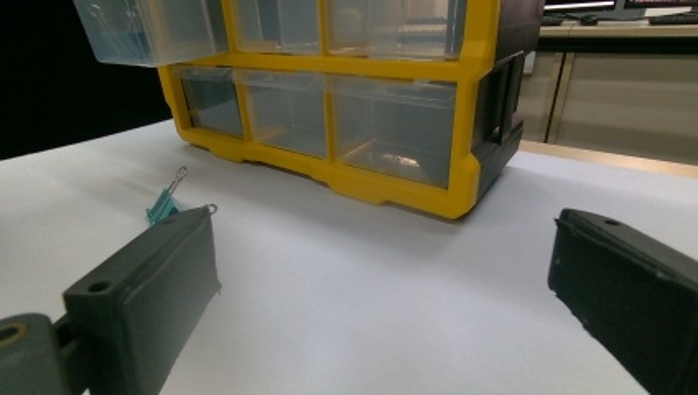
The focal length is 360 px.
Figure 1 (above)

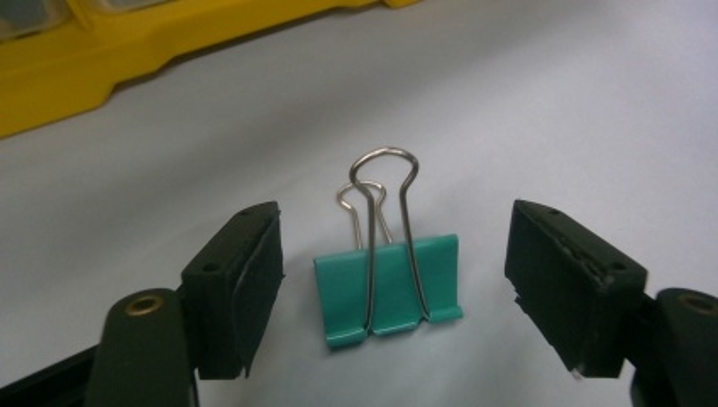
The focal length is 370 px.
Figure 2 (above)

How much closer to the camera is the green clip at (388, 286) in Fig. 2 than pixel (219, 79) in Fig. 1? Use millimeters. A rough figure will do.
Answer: 266 mm
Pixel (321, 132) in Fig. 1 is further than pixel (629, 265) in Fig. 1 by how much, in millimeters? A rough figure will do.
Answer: 265 mm
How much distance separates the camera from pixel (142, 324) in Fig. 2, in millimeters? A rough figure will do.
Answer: 57 mm
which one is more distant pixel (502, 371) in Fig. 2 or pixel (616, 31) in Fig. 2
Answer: Pixel (616, 31) in Fig. 2
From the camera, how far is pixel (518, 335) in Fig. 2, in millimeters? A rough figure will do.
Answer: 114 mm
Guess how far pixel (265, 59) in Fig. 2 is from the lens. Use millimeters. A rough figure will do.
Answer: 160 mm
